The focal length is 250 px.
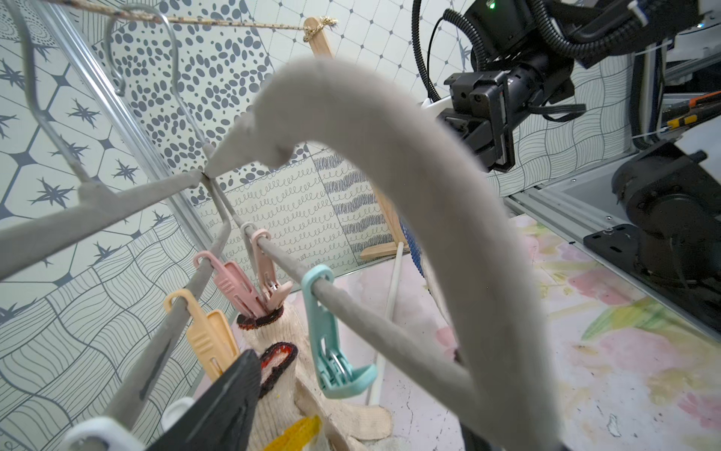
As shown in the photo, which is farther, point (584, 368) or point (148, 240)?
point (148, 240)

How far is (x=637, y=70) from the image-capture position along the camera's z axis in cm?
50.6

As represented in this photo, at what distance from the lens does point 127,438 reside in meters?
0.079

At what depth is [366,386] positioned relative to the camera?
0.322ft

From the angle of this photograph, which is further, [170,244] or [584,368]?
[170,244]

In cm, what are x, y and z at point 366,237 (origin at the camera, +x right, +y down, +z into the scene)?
(2.8, 4.3, 65.2)

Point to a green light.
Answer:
[492,5]

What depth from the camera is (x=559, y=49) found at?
9.48 inches

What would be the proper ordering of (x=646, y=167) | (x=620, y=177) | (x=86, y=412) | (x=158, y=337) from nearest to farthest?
(x=158, y=337), (x=646, y=167), (x=620, y=177), (x=86, y=412)

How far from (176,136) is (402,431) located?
25.85 inches

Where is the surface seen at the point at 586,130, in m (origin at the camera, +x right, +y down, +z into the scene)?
(0.505, -0.182, 0.552)

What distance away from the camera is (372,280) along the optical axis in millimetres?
540

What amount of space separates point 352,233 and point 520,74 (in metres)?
0.463

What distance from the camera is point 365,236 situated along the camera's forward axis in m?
0.650

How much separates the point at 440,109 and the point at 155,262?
58.8 cm

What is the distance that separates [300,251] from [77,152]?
1.480 feet

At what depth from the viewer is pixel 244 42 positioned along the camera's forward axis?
485mm

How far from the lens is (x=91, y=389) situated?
0.359 m
